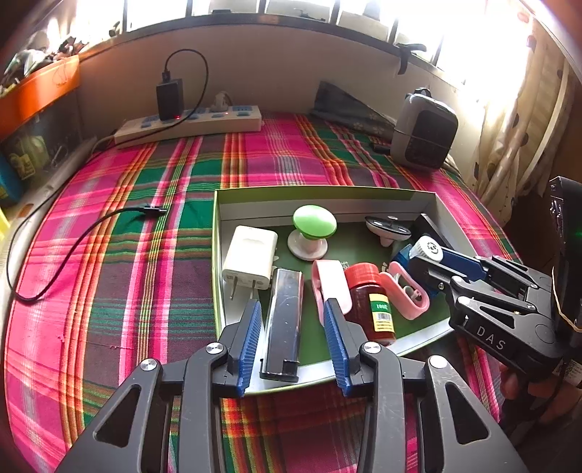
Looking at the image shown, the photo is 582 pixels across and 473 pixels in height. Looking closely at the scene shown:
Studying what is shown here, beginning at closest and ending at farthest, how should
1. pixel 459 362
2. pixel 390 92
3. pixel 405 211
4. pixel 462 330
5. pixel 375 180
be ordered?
pixel 462 330 → pixel 459 362 → pixel 405 211 → pixel 375 180 → pixel 390 92

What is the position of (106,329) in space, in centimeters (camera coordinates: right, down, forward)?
(-13.8, 6.2, 11.6)

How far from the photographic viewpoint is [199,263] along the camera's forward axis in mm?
165

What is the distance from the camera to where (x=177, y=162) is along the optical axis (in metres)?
0.251

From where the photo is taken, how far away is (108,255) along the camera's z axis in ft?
0.504

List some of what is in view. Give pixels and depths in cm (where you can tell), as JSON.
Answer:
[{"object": "white cap", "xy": [429, 247], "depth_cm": 16.3}, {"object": "black cable", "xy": [73, 251]}, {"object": "white charger plug", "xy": [251, 255], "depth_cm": 15.0}, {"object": "green-topped knob", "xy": [315, 227], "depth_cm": 16.2}, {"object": "shallow green-rimmed box", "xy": [327, 191], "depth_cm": 19.4}, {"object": "power strip", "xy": [189, 126], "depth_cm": 28.9}]

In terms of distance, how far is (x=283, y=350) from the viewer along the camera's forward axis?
4.79 inches

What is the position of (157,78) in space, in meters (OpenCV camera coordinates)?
(-0.258, -0.328, 0.283)

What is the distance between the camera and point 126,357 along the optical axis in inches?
4.33

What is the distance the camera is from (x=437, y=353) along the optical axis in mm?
142

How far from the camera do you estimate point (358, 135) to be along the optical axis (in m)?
0.388

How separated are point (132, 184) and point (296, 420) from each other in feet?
0.943

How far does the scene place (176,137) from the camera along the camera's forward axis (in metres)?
0.295

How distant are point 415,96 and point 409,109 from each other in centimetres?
2.7

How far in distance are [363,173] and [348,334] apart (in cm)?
25.1

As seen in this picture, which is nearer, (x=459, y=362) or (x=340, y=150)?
(x=459, y=362)

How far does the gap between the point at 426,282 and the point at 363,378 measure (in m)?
0.118

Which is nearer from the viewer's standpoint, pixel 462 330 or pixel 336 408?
pixel 462 330
